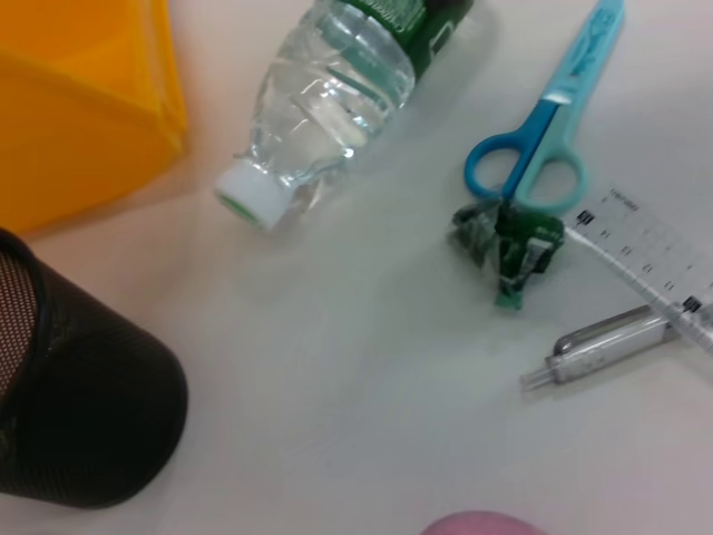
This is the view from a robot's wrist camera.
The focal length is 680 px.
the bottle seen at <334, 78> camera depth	28.8 cm.
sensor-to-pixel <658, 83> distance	30.9 cm.
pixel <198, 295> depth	31.8 cm.
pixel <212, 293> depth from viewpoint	31.6 cm.
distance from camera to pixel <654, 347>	26.1 cm.
